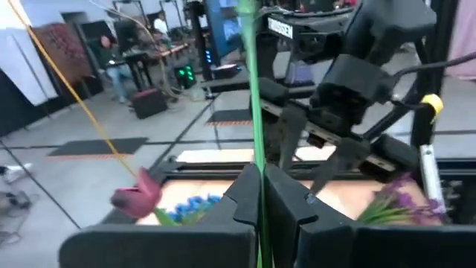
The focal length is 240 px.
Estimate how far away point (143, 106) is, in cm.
406.3
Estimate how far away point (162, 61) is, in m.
4.49
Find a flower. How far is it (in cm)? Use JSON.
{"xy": [137, 197], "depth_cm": 24.7}
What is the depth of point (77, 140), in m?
3.81
